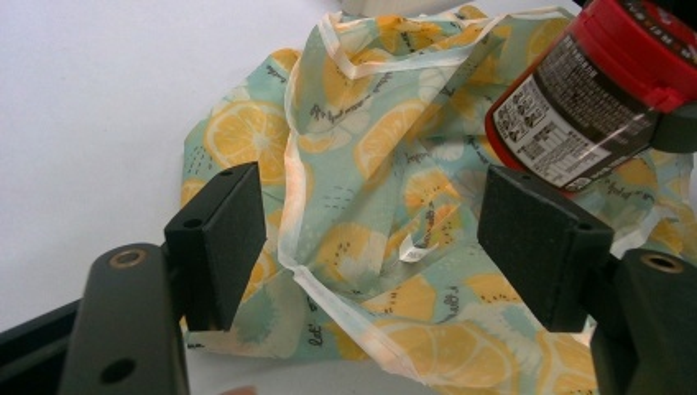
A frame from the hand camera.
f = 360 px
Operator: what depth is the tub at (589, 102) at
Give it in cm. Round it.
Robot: ~14cm
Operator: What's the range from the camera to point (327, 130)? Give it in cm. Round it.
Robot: ~18cm
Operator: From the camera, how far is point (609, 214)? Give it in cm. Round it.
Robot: ~20cm
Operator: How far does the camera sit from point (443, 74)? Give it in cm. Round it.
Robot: ~17cm
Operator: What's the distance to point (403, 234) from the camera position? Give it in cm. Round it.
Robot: ~18cm
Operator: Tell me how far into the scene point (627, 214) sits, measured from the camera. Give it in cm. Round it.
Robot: ~19cm
